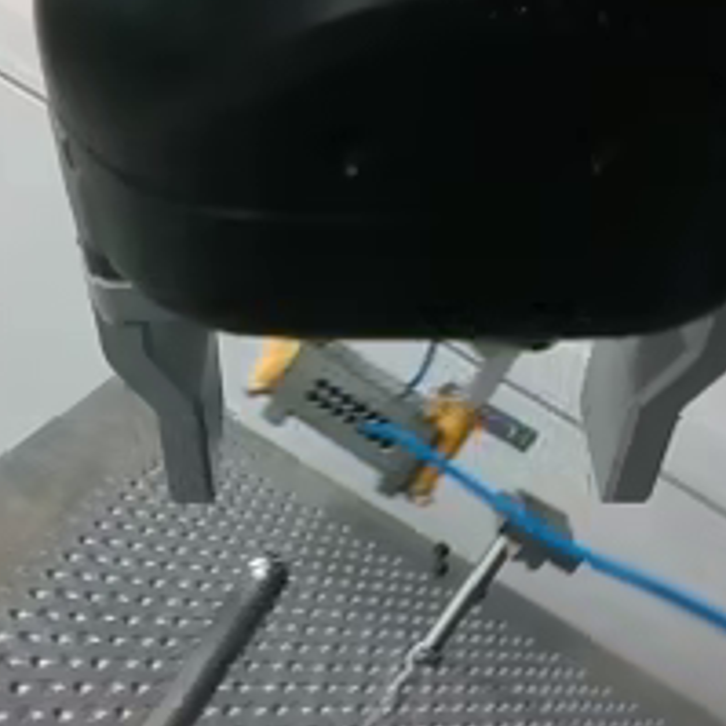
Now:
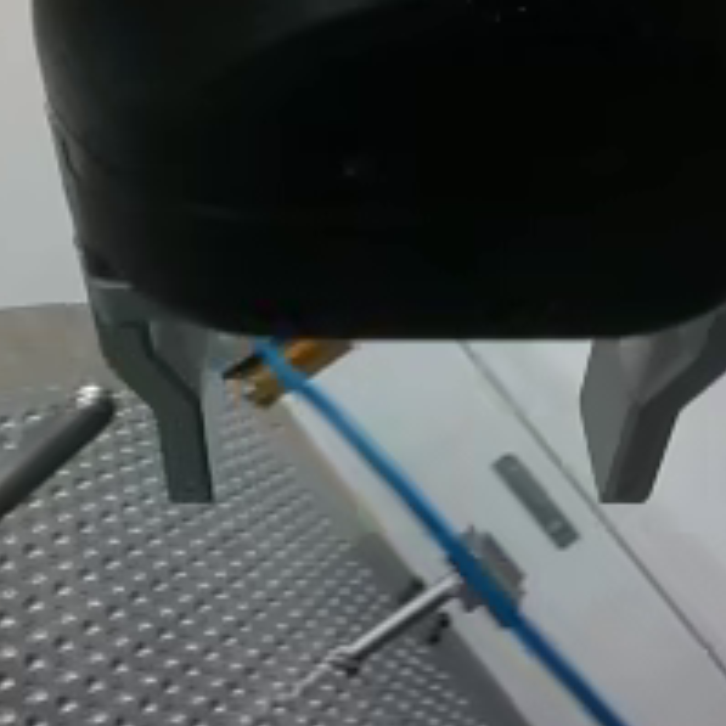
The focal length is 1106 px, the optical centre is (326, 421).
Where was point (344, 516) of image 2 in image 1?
[354, 515]
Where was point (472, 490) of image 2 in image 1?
hidden
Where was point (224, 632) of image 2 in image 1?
[322, 682]
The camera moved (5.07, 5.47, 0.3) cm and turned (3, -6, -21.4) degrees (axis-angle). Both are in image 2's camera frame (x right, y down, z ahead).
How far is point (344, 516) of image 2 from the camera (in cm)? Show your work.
In image 1: (354, 515)
Lens distortion: small
Corrected for the turn = (354, 515) rotated by (-3, 6, 21.4) degrees = (421, 598)
Shift in y = 598 - 516 = 82 px
Pixels from centre = 598 - 421 = 177 px
Depth = (focal length · move down - pixels from centre · move ahead) / shift = (1106 · 5.47 - 177 · 0.3) / 82 = (6049.82 - 53.1) / 82 = 5996.72 / 82 = 73.1 cm
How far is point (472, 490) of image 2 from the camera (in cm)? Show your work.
In image 1: hidden, so can't triangulate
Estimated depth ≈ 118.8 cm
